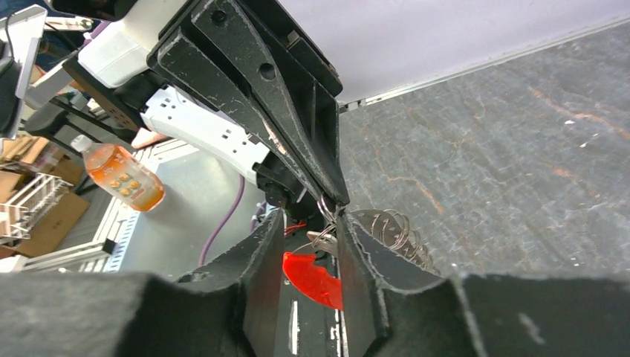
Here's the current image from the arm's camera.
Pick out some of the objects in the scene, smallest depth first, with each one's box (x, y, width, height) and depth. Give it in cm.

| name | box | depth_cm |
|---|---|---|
| orange drink bottle | [71, 135, 94, 76] | 63.0 |
| black stool | [24, 103, 77, 55] | 197.0 |
| white wire rack | [0, 173, 71, 71] | 209.2 |
| cardboard box | [7, 192, 83, 65] | 213.2 |
| cardboard box | [8, 138, 41, 26] | 233.9 |
| cardboard box | [20, 144, 45, 29] | 236.7 |
| cardboard box | [48, 158, 37, 27] | 246.7 |

